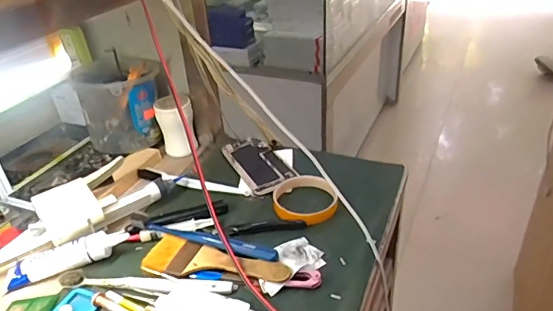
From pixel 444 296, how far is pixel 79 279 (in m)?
1.706

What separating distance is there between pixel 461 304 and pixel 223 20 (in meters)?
1.454

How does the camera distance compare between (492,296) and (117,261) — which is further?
(492,296)

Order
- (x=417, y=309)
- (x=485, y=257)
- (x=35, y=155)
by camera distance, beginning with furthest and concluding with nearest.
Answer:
1. (x=417, y=309)
2. (x=485, y=257)
3. (x=35, y=155)

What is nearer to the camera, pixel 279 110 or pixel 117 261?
pixel 117 261

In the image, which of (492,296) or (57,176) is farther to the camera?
(492,296)

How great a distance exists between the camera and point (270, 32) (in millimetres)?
1322

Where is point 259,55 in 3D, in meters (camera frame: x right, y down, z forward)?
(-0.050, -0.292, 1.323)

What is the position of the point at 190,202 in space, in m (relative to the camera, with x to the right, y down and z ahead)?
(-0.117, 0.064, 0.619)

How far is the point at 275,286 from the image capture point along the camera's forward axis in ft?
1.513

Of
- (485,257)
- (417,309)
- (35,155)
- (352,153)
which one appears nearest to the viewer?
(35,155)

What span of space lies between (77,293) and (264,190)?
0.250 metres

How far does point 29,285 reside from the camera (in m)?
0.494

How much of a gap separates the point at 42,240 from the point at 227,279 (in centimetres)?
21.9

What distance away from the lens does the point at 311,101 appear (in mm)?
1313

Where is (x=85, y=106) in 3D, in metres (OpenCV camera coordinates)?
(-0.277, -0.071, 0.667)

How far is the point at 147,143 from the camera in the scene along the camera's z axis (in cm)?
70.3

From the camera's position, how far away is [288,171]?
0.645m

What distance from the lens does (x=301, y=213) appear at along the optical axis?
22.10 inches

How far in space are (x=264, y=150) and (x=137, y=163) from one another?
188mm

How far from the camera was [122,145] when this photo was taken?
680 millimetres

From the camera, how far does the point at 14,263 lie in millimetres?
511

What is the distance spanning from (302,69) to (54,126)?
2.277ft
